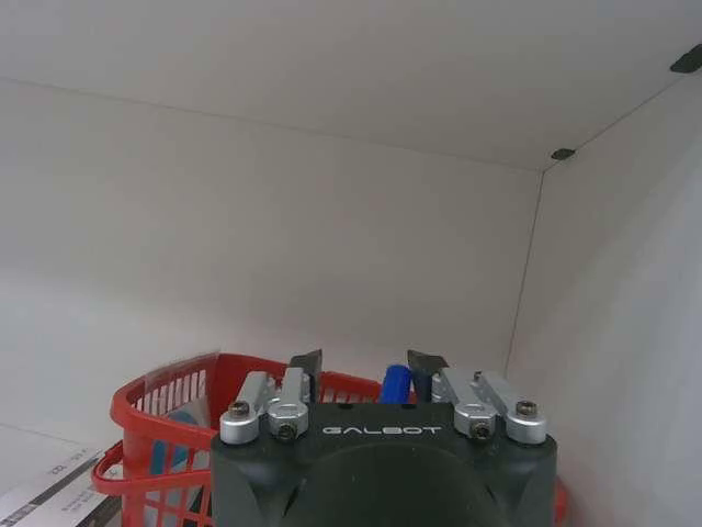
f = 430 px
Checking: how far is the spot at pixel [145, 167] from my camera right now, in cm? Roughly is fine. Leave out the unit.
Answer: 42
Report the point-to-point distance between the spot at pixel [145, 167] and the spot at pixel [374, 204]. Answer in cm. Roughly is fine. Leave out the unit.
Answer: 23
What's the camera depth reading for the spot at pixel [374, 204], in cm? Roughly is fine. Leave out the unit.
Answer: 40
From the camera, how far is the spot at pixel [85, 337], in cm? Roughly is fine. Leave out the unit.
Answer: 42
